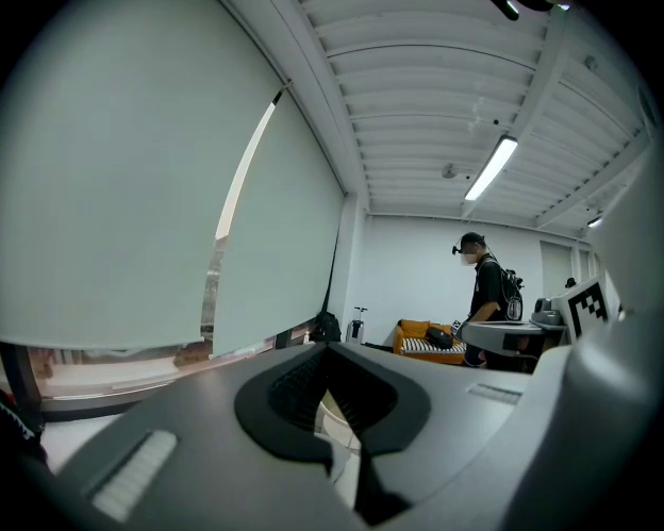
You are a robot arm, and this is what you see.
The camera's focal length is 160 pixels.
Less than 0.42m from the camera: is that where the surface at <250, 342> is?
no
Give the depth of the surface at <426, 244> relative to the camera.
approximately 3.01m
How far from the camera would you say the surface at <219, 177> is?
approximately 0.59m
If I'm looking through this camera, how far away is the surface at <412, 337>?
approximately 2.51m
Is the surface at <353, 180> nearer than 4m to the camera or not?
yes
